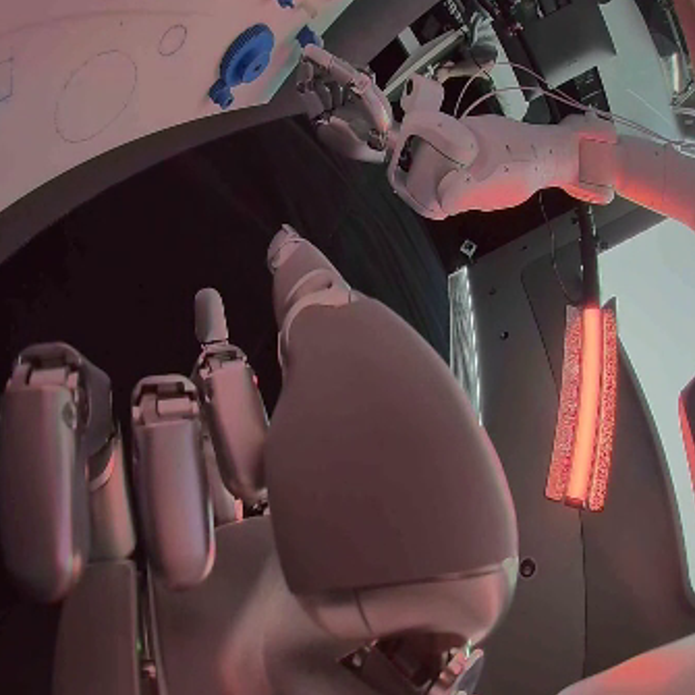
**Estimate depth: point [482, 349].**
Approximately 6.7ft.

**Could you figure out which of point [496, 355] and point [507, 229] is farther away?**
Point [507, 229].

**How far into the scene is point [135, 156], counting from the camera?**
Approximately 0.7ft.

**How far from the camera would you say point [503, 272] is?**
Approximately 7.8ft.

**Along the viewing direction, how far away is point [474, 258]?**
Approximately 9.1ft.

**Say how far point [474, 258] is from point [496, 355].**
Approximately 3.9ft.

